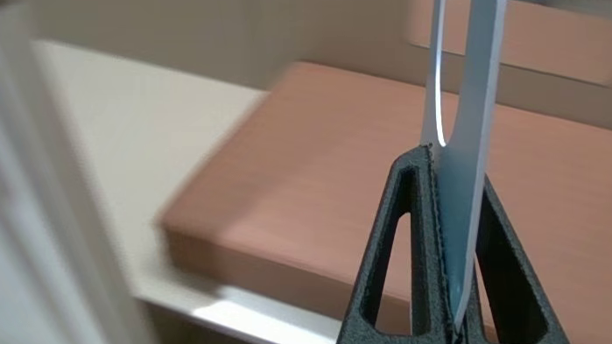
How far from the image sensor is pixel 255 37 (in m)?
1.038

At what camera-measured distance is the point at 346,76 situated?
3.083 feet

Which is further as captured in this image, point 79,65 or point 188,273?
point 79,65

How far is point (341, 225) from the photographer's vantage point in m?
0.704

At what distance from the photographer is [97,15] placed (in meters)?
1.169

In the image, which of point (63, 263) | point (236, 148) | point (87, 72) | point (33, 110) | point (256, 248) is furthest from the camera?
point (87, 72)

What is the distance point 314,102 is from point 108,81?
1.407 ft

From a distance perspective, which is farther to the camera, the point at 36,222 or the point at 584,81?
the point at 584,81

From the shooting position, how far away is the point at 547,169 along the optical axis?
76.2cm

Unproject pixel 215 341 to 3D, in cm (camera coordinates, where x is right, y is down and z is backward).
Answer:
(-16.8, 32.6, -109.8)

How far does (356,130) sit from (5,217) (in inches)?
18.12

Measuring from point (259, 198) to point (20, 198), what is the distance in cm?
29.2

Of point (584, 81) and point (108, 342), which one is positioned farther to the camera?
point (584, 81)

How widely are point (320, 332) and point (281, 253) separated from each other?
0.113m

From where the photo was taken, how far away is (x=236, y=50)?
1076 mm

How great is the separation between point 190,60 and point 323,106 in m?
0.374

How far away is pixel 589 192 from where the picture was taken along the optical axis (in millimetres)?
727

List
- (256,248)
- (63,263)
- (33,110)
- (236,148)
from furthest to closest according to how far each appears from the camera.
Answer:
(236,148), (256,248), (63,263), (33,110)

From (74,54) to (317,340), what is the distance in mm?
784

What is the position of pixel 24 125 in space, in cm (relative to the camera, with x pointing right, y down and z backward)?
(-21.6, -3.5, -47.5)

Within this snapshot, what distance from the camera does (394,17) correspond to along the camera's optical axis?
2.943 ft

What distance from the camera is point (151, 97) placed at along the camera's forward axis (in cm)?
105.3

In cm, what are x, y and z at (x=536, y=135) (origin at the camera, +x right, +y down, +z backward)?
(34.8, -5.5, -81.8)
